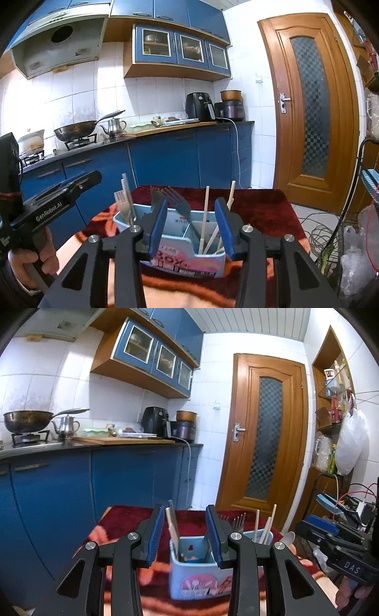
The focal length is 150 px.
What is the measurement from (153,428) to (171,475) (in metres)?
0.421

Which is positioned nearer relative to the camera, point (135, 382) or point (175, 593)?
point (175, 593)

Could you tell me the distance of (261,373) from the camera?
114.1 centimetres

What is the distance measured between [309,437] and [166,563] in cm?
161.6

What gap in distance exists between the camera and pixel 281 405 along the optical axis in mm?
1140

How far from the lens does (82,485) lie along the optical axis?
517 millimetres

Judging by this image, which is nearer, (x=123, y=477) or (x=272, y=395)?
(x=123, y=477)

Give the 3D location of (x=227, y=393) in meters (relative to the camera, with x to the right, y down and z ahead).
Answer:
(0.449, -0.846, 1.393)

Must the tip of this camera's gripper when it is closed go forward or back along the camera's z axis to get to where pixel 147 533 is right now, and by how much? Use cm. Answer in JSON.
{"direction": "back", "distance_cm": 4.7}

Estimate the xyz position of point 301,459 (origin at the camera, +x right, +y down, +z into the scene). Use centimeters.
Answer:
(116.7, -11.2, 114.5)

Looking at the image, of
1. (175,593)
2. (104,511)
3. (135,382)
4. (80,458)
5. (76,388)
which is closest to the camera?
(175,593)

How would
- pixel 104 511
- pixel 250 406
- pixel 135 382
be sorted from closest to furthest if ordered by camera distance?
pixel 104 511 → pixel 135 382 → pixel 250 406

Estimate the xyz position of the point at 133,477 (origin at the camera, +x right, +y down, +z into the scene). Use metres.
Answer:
(-0.307, 0.043, 0.811)

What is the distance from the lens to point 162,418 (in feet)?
3.920

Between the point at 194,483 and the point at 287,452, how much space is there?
111.3 centimetres

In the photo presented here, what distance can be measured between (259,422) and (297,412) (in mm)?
452

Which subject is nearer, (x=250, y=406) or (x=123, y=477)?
(x=123, y=477)

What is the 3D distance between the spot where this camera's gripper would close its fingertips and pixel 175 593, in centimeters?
17.8

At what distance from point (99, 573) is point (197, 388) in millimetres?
1800

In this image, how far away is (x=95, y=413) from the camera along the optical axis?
3.031ft

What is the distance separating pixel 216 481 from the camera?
1.615m

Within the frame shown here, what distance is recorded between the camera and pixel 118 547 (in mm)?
69

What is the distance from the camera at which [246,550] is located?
64 mm

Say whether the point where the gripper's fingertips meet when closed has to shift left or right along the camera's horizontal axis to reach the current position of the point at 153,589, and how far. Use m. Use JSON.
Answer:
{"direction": "left", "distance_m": 0.057}

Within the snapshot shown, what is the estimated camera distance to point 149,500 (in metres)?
0.992

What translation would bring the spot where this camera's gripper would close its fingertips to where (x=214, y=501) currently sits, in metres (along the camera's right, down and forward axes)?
(0.332, 0.335, 1.533)

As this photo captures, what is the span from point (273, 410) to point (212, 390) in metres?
0.701
